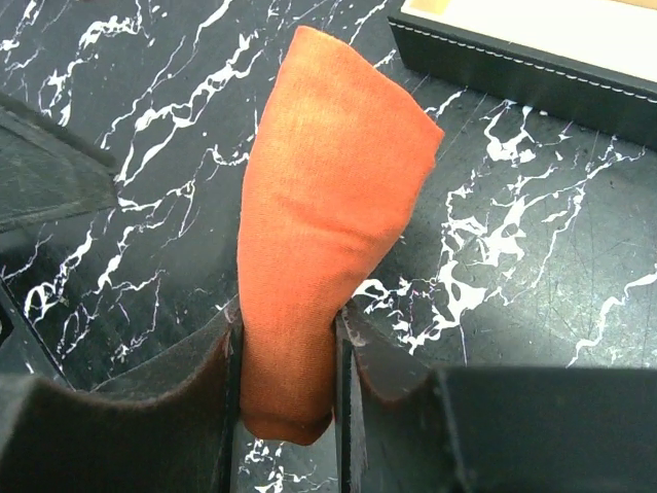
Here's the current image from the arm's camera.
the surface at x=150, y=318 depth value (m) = 0.310
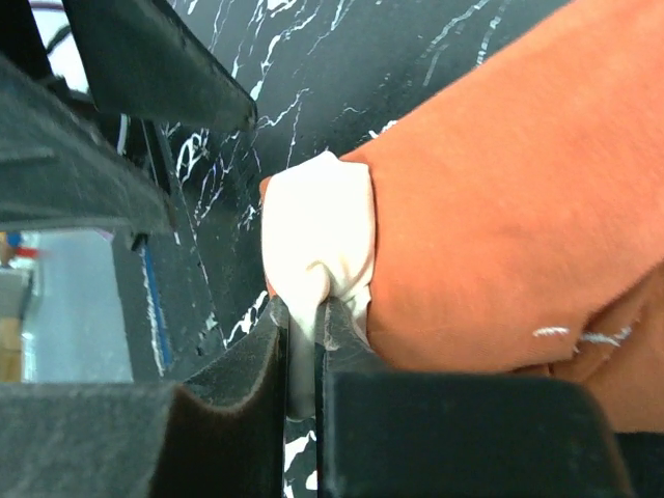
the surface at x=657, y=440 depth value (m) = 0.091
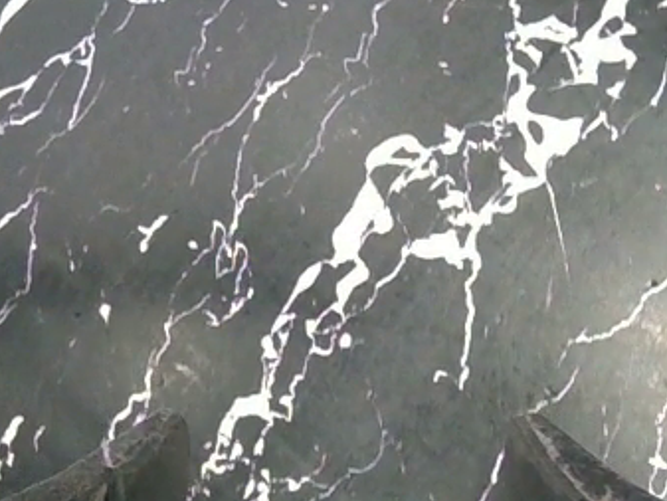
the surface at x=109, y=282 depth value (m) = 0.334
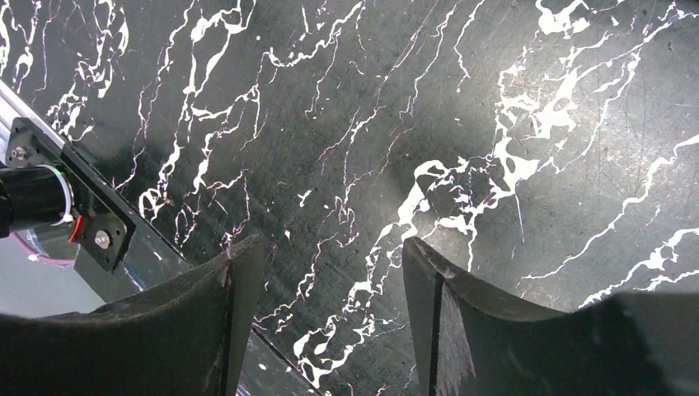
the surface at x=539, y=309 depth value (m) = 0.071
